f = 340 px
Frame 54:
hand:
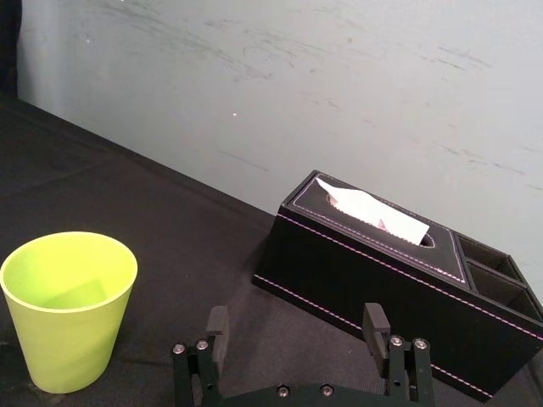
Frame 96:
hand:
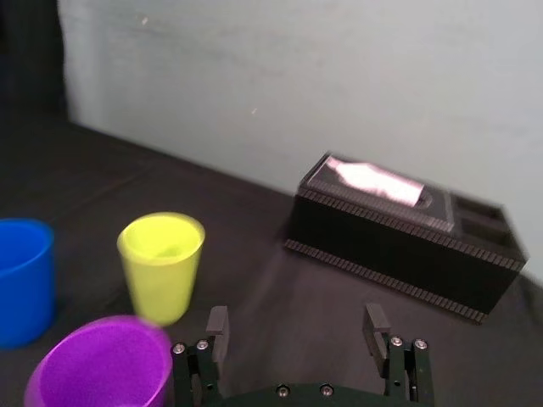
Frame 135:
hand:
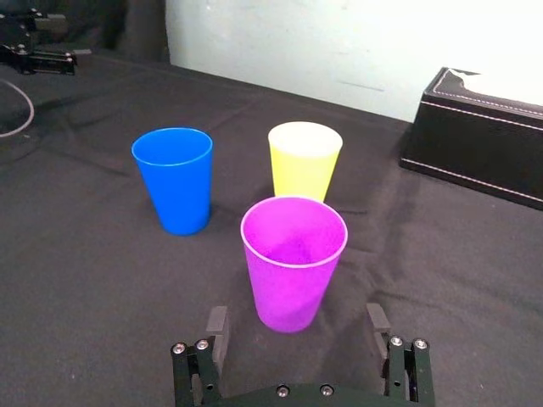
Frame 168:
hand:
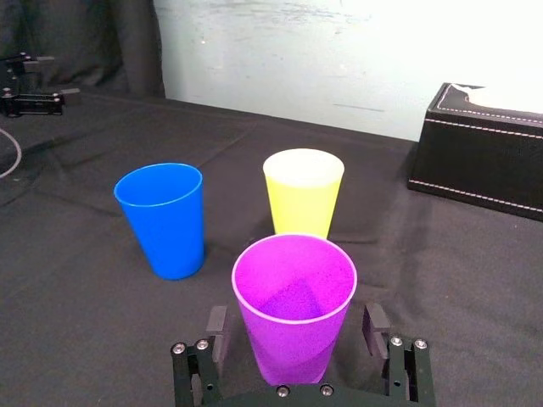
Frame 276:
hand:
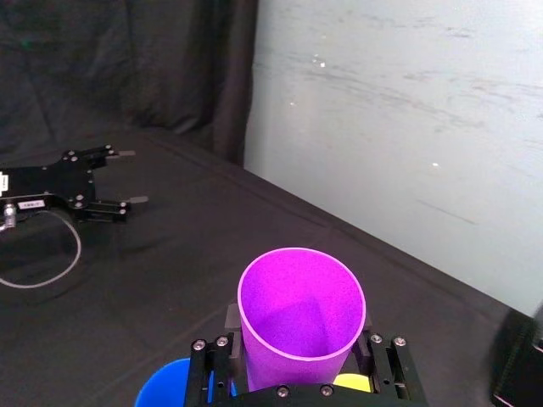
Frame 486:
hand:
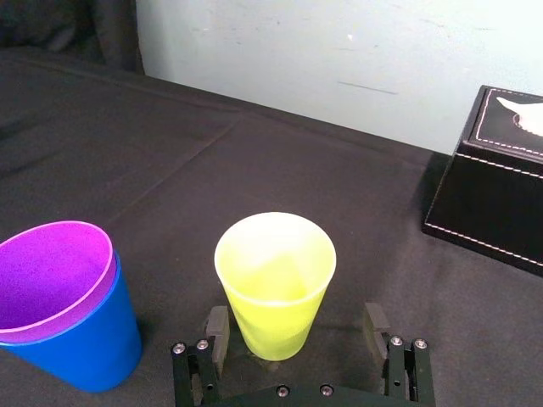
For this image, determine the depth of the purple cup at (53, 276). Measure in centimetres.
approximately 19.1cm
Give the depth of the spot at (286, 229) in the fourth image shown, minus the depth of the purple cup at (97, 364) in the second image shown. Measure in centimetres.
7.4cm
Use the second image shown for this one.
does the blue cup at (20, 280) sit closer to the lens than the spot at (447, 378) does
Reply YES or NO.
YES
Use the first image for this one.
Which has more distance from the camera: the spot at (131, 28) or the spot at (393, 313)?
the spot at (131, 28)
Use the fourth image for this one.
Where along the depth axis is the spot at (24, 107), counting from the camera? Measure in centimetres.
approximately 35.5cm
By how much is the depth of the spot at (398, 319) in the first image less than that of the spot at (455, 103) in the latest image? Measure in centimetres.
30.6cm
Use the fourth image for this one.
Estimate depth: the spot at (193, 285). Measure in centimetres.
approximately 27.5cm
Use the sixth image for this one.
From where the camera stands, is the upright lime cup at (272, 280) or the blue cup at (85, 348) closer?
the blue cup
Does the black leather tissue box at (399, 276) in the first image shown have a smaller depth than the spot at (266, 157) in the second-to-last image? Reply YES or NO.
YES
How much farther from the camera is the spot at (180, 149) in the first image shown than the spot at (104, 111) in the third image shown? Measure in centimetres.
28.6cm
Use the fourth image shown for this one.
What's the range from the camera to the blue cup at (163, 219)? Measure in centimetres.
approximately 23.3cm
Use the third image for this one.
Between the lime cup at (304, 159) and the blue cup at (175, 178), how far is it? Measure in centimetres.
approximately 10.2cm
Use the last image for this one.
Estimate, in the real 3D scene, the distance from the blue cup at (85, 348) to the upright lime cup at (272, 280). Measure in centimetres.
approximately 11.3cm
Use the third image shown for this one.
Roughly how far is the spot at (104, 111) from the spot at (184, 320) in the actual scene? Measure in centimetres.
approximately 40.7cm
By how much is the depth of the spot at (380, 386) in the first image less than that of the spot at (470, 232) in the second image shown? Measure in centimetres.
11.4cm
